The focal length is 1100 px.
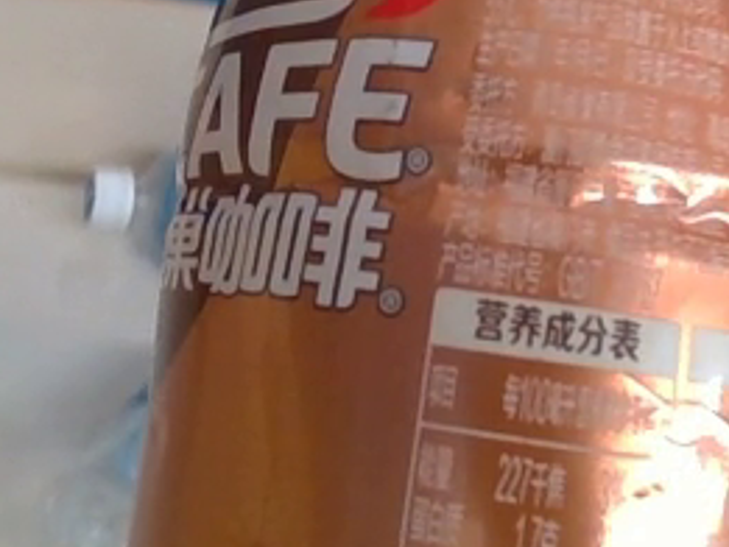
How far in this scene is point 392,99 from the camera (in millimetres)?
71

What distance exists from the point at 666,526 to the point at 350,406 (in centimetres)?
2.1

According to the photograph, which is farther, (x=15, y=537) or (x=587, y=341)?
(x=15, y=537)

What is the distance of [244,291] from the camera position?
74mm

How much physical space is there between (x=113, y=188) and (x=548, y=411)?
52.6 cm

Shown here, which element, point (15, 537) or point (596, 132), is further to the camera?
point (15, 537)

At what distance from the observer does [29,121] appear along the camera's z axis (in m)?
0.596

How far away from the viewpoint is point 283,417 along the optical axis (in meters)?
0.070

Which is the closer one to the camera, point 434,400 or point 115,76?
point 434,400

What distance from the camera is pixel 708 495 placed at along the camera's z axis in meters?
0.069

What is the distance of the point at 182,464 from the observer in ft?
0.248

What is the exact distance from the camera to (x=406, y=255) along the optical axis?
6.8 centimetres

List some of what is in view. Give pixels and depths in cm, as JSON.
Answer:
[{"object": "brown coffee bottle", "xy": [529, 202], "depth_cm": 6.7}]

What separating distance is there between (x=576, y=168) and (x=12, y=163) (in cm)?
58.5

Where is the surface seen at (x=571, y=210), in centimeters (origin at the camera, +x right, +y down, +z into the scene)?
(1.3, -0.4, 6.7)

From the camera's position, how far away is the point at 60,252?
585mm

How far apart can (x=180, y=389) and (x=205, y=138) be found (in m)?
0.019

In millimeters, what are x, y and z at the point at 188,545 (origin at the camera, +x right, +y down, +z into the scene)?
(-12, 18, 73)
